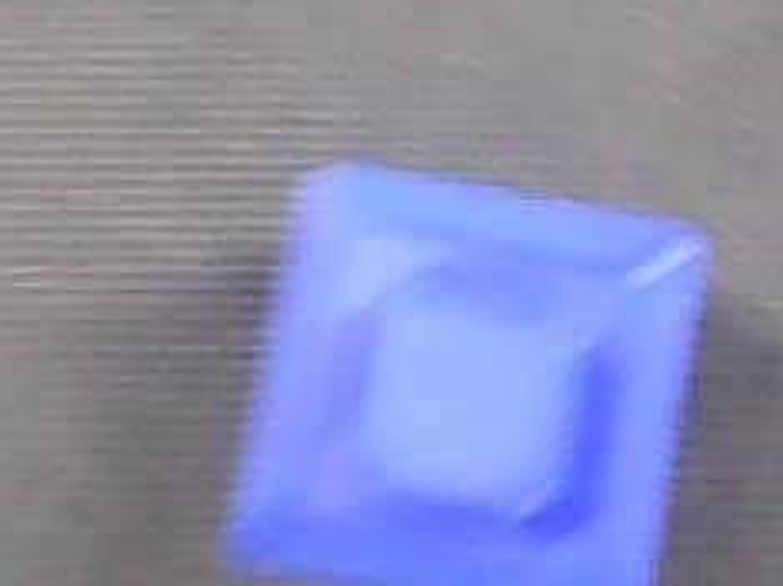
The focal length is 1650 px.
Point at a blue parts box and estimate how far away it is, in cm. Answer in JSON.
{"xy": [474, 374], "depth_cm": 17.5}
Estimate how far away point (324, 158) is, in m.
0.27
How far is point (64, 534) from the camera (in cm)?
25.9
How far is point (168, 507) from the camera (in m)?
0.26
